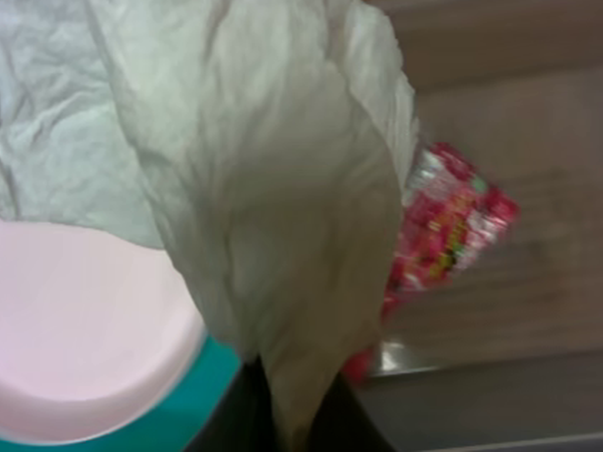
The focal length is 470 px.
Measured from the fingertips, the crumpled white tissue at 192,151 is 4.7 cm away.
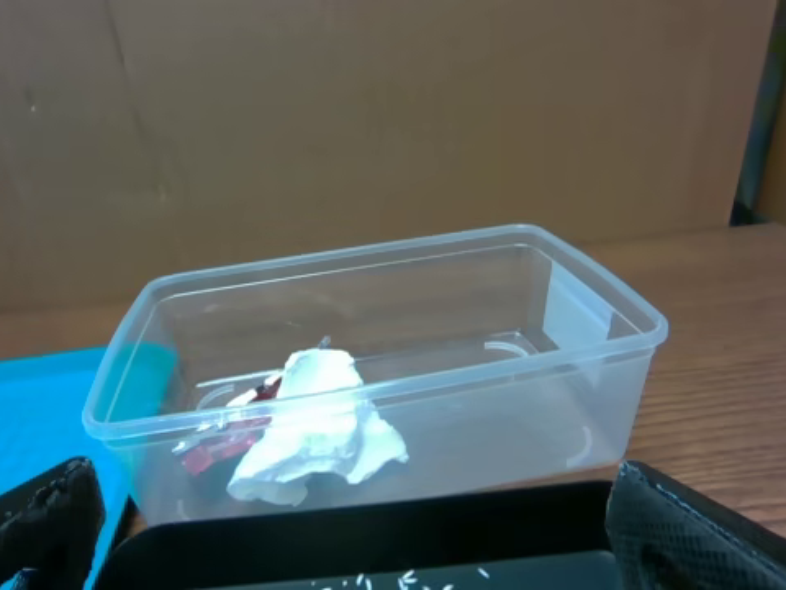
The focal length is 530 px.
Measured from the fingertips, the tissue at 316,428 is 18.9 cm away.
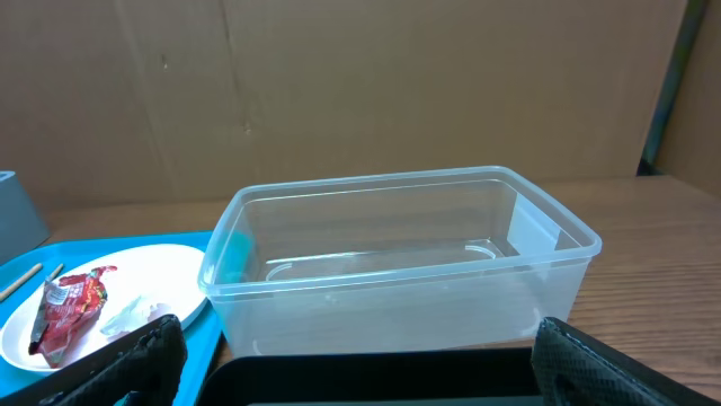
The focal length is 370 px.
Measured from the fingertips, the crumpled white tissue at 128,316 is 35.9 cm away.
